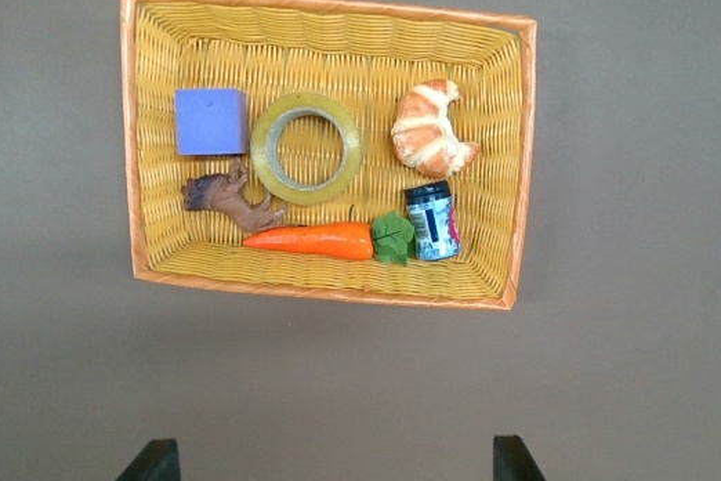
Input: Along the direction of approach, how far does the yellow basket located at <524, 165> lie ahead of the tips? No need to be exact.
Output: Roughly 37 centimeters ahead of the tips.
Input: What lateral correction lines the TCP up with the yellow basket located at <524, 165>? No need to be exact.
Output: Just about 16 centimeters right.
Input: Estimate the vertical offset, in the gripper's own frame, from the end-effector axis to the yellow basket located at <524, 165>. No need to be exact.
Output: Nudge it 10 centimeters up.
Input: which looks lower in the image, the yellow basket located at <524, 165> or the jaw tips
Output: The jaw tips are lower in the image.
